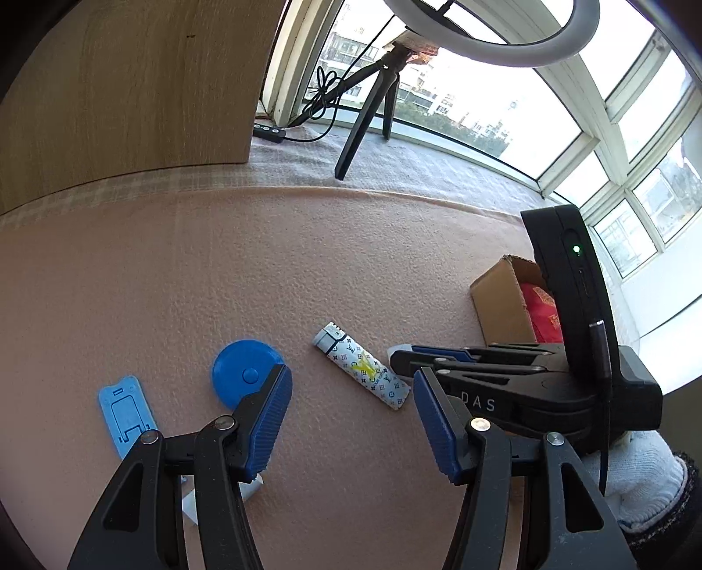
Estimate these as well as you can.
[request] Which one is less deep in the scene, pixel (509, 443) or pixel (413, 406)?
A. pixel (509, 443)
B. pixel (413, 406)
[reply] A
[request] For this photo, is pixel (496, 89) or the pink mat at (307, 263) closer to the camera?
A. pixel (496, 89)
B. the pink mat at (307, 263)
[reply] B
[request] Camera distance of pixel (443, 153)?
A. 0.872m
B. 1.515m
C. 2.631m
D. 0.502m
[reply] D
